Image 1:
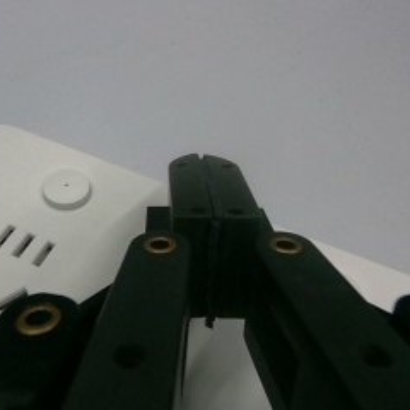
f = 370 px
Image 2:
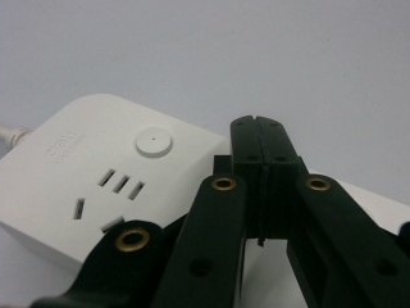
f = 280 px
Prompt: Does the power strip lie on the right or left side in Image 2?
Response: Left

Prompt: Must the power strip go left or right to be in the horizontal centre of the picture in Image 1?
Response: Right

